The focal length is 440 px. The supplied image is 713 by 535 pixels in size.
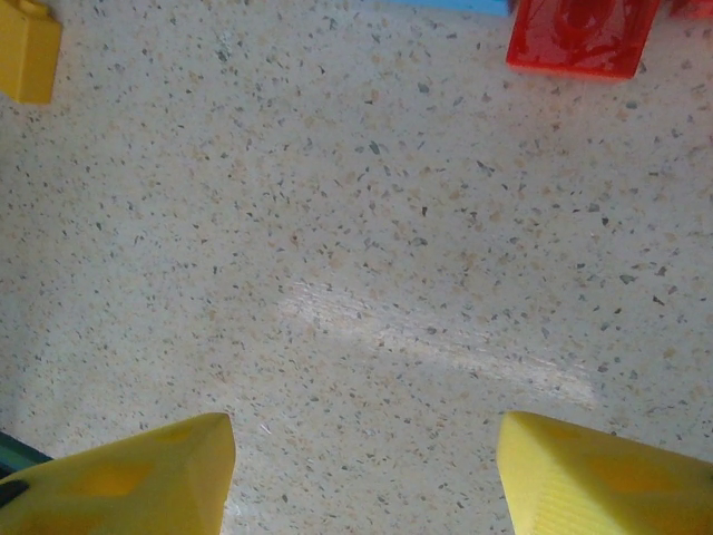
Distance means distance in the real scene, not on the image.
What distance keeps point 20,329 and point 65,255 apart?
81 millimetres

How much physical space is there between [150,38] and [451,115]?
0.130 meters

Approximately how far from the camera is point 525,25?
113 mm

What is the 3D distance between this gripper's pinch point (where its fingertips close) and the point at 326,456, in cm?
13.8

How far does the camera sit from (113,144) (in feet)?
0.670

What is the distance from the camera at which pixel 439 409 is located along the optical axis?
186mm

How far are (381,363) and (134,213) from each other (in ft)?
0.461

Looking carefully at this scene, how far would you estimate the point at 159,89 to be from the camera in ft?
0.609

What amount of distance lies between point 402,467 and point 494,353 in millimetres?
75

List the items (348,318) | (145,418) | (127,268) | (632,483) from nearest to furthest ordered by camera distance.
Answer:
(632,483)
(348,318)
(127,268)
(145,418)

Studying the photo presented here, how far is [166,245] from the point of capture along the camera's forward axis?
0.695 ft

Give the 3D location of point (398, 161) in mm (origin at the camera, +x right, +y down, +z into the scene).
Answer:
(15, -40, 159)

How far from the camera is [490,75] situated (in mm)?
140

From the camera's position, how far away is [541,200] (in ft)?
0.479

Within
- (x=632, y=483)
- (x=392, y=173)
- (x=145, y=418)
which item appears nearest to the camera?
(x=632, y=483)

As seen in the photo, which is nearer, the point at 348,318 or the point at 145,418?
the point at 348,318

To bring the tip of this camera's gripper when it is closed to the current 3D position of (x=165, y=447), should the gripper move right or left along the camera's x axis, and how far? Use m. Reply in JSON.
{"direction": "left", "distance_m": 0.034}

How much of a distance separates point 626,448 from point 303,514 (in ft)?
0.687

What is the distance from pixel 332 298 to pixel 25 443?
29.7cm

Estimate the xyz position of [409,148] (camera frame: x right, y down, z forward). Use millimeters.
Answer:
(18, -44, 156)

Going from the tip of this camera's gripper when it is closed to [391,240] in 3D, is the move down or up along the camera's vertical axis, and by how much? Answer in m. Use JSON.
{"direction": "up", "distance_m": 0.047}

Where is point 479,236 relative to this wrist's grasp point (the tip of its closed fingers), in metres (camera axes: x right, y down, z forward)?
(0.042, -0.047, 0.064)

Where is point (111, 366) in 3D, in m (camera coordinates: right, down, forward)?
(-0.146, 0.056, 0.257)

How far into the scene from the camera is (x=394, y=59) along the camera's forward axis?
5.85 inches

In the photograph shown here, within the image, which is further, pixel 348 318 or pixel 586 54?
pixel 348 318

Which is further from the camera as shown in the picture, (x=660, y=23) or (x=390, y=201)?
(x=390, y=201)

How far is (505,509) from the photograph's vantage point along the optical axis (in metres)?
0.190
